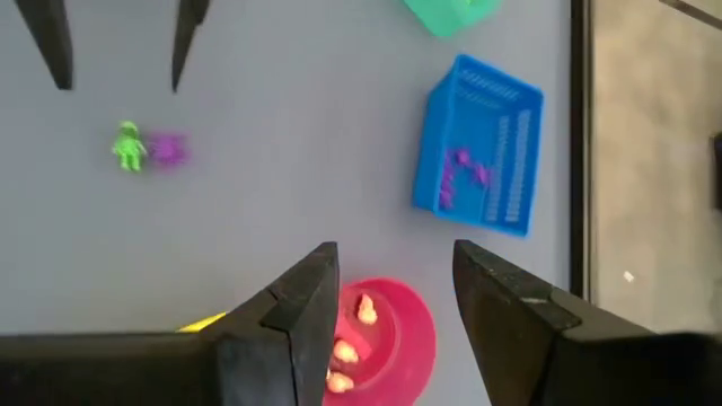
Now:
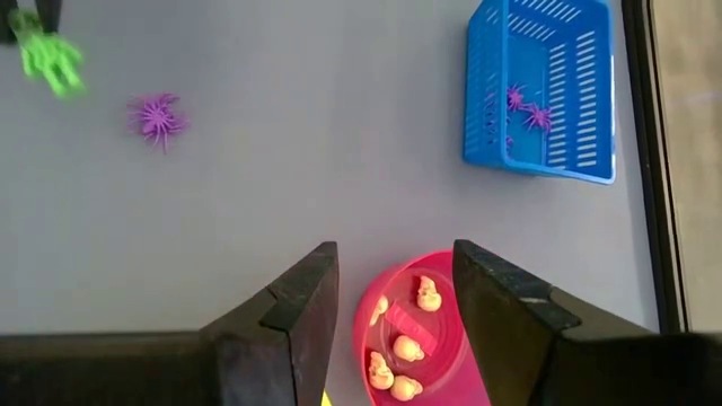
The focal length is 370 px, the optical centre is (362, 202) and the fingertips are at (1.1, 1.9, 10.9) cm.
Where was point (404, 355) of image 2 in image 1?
[341, 357]
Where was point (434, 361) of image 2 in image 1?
[367, 363]
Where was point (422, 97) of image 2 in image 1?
[385, 149]
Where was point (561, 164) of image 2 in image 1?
[493, 217]
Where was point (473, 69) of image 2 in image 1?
[429, 129]
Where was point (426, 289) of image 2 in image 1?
[365, 305]
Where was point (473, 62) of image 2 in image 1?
[429, 124]
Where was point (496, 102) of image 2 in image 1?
[443, 158]
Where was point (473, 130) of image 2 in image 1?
[423, 180]
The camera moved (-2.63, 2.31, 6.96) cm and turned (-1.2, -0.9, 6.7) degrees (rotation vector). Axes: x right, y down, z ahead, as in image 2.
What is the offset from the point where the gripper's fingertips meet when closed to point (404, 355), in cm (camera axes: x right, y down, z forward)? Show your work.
Same point in image 1: (341, 357)
Lens distortion: small
Corrected for the turn = (341, 357) rotated by (1.2, 0.9, -6.7) degrees = (365, 349)
Disparity in x = 365 - 404 = -39 px
Pixels from centre = 365 - 362 = 3 px
Depth = (focal length * move right - pixels from centre * move ahead) / disparity = (370 * (-2.63) - 3 * 6.96) / (-39) = (-973.1 - 20.88) / (-39) = -993.98 / (-39) = 25.5 cm
Right of the camera = (x - centre x) * depth / focal length = (404 - 362) * 25.5 / 370 = 2.9 cm
Down from the camera = (y - centre y) * depth / focal length = (355 - 202) * 25.5 / 370 = 10.5 cm
From the fingertips = (right, down, depth) - fingertips = (2.9, 10.5, 25.5) - (1.1, 1.9, 10.9) = (1.8, 8.6, 14.6) cm
Between the fingers? no
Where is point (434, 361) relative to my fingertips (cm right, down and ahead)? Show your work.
Same point in image 1: (367, 363)
Lens distortion: small
Corrected for the turn = (367, 363) rotated by (1.2, 0.9, -6.7) degrees = (391, 352)
Disparity in x = 391 - 434 = -43 px
Pixels from centre = 391 - 362 = 29 px
Depth = (focal length * move right - pixels from centre * move ahead) / disparity = (370 * (-2.63) - 29 * 6.96) / (-43) = (-973.1 - 201.84) / (-43) = -1174.94 / (-43) = 27.3 cm
Right of the camera = (x - centre x) * depth / focal length = (434 - 362) * 27.3 / 370 = 5.3 cm
Down from the camera = (y - centre y) * depth / focal length = (361 - 202) * 27.3 / 370 = 11.7 cm
From the fingertips = (right, down, depth) - fingertips = (5.3, 11.7, 27.3) - (1.1, 1.9, 10.9) = (4.2, 9.8, 16.4) cm
Between the fingers? no
